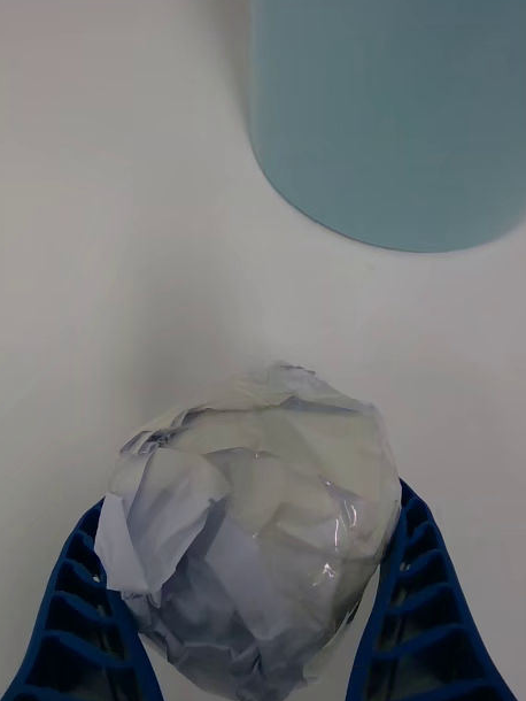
Of the spot at pixel (x=70, y=30) and the trash at pixel (x=256, y=525), the one in front from the camera's view is the trash at pixel (x=256, y=525).
Going straight from the spot at pixel (x=438, y=180) to the trash at pixel (x=256, y=525) covers 5 inches.
Relative to the camera, the spot at pixel (x=284, y=282) sits at a depth of 8 inches.
Of the pair the spot at pixel (x=265, y=595) and the spot at pixel (x=438, y=180), the one farther out is the spot at pixel (x=438, y=180).
Measured point to point, the spot at pixel (x=466, y=236) and the spot at pixel (x=284, y=282) are 3 inches apart.
The actual distance between the spot at pixel (x=258, y=144) and the spot at pixel (x=70, y=30) is close to 6 inches.
